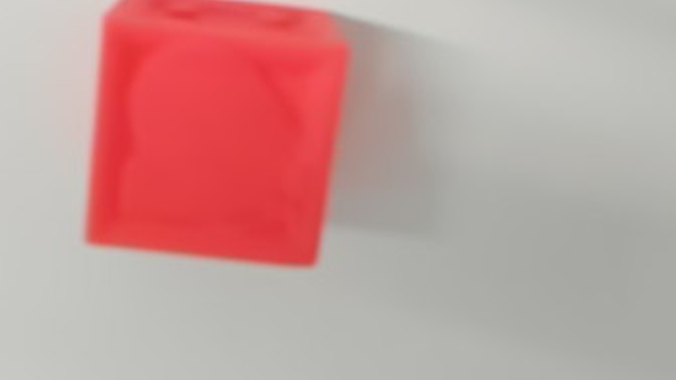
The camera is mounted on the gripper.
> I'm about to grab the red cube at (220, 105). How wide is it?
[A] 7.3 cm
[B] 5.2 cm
B
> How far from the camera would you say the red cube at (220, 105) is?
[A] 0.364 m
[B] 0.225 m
B
